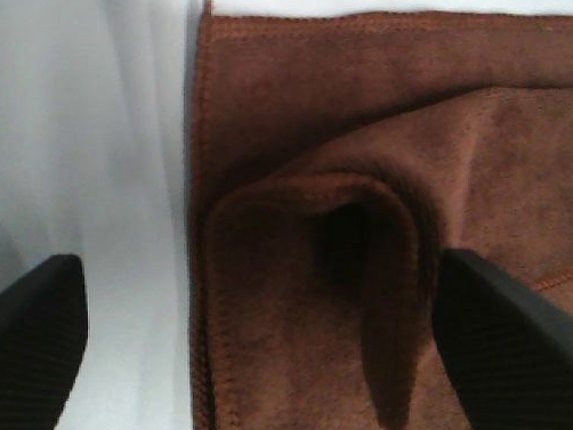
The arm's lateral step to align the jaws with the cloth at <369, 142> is 2.9 cm to the right.
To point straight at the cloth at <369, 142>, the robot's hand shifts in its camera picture up.
